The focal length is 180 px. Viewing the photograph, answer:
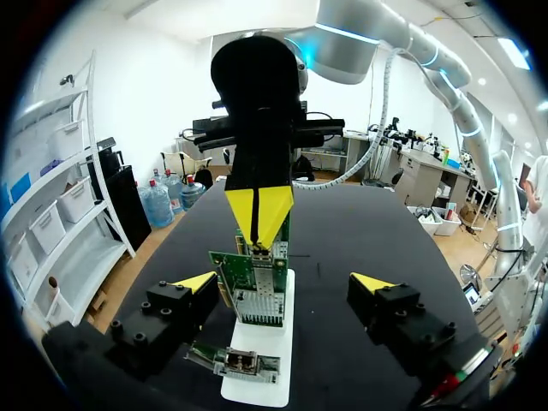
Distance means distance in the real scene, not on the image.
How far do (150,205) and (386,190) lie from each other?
1885mm

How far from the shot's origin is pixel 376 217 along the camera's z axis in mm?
459

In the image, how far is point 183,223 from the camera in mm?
418

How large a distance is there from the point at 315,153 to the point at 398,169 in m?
1.241

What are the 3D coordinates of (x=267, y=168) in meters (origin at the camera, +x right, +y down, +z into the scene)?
(-0.011, -0.031, 0.134)

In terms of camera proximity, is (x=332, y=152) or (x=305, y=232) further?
(x=332, y=152)

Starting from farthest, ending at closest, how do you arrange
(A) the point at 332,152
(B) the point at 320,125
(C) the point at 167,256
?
(A) the point at 332,152, (C) the point at 167,256, (B) the point at 320,125

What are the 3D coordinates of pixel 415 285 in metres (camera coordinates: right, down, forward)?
(0.259, 0.148, 0.257)

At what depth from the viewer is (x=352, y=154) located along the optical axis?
2.585 m

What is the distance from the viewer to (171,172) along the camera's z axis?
184.0 cm

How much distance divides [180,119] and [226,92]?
2920 mm

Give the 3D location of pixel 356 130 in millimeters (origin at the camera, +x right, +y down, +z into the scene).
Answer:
(1216, -1297, 2586)

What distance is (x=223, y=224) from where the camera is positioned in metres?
0.421

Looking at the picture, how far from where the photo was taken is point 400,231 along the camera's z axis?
403mm

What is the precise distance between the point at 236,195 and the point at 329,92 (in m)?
2.982

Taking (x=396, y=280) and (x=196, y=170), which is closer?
(x=396, y=280)

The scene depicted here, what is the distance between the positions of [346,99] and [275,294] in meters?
3.060

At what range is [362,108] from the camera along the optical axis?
7.905ft

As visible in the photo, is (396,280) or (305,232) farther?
(305,232)

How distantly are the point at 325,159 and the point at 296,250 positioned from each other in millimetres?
2621

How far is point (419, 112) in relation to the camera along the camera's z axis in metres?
2.060

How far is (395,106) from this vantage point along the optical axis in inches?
85.20

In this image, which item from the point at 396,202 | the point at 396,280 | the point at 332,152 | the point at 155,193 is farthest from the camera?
the point at 332,152
